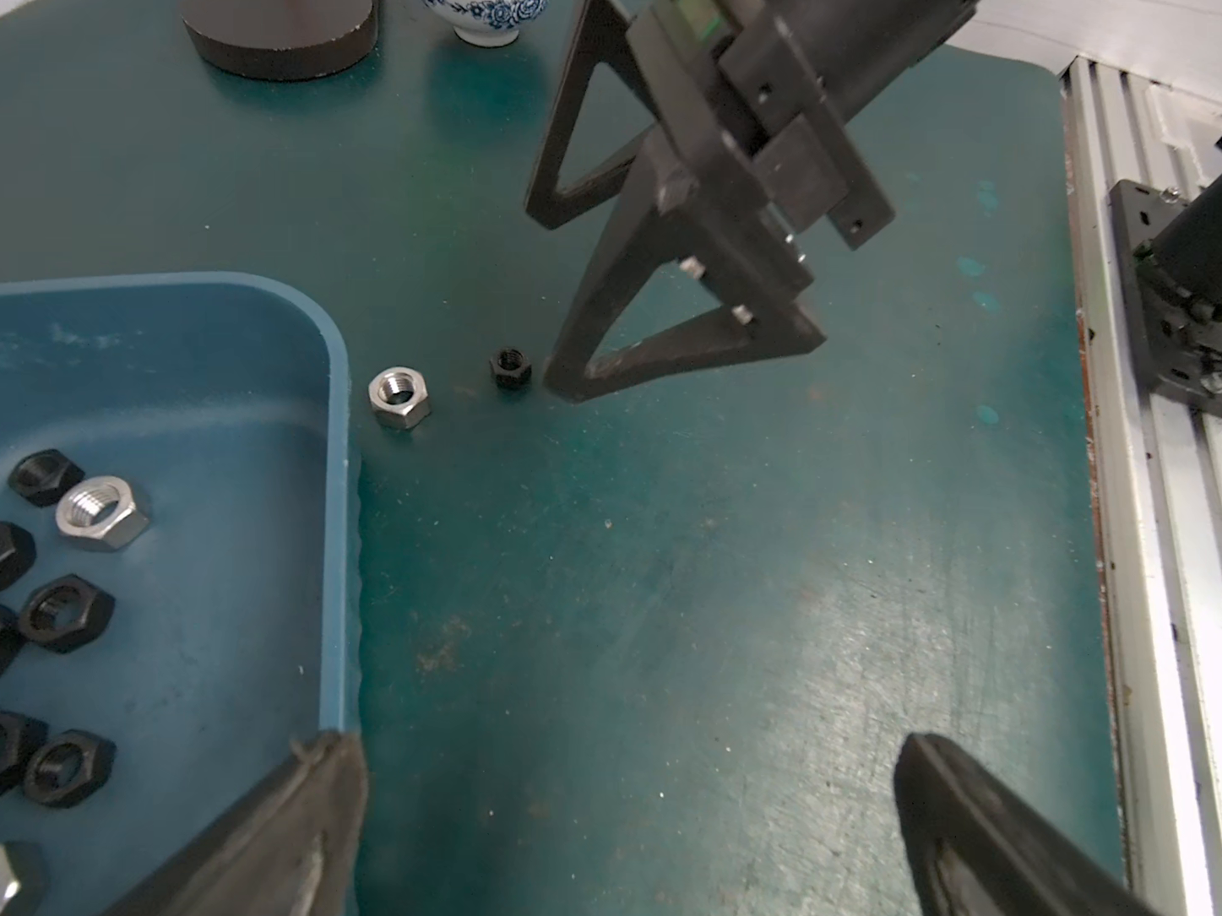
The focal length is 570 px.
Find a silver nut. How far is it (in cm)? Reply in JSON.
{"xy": [101, 515], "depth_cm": 21.0}
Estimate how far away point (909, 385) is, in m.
0.304
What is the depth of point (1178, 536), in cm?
27.6
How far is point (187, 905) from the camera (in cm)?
6.1
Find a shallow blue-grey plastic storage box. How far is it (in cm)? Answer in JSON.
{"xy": [180, 378], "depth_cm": 22.3}
